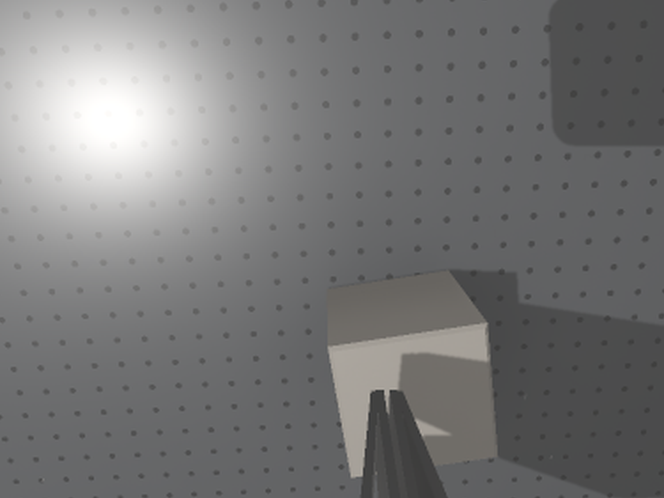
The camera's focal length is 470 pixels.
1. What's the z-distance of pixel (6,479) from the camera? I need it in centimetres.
~15.8 cm
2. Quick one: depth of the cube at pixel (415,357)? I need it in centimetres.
~10.7 cm
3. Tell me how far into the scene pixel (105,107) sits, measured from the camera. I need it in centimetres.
~12.4 cm
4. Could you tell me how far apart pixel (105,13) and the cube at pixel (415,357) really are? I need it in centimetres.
~11.3 cm
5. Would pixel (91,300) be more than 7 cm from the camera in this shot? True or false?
true
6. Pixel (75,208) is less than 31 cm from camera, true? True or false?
true
